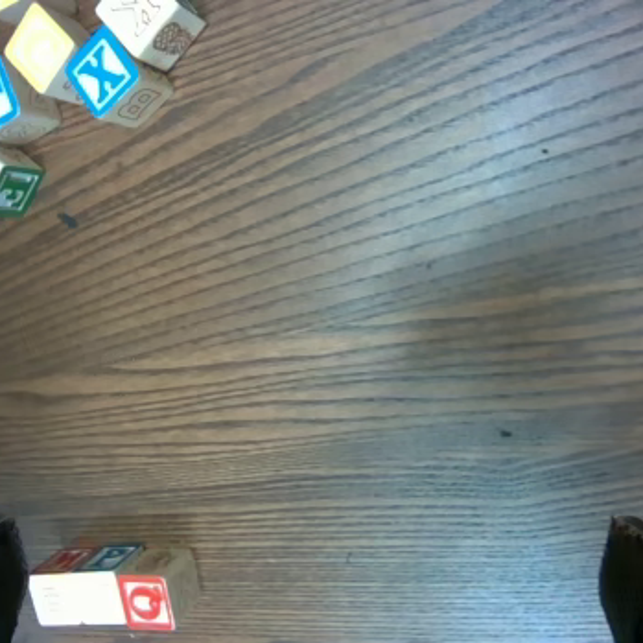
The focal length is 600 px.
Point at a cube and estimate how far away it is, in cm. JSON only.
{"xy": [124, 91], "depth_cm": 26.5}
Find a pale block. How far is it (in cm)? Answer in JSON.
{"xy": [46, 39], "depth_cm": 27.2}
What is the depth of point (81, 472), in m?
0.345
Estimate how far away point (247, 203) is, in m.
0.287
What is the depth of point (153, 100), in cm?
28.3
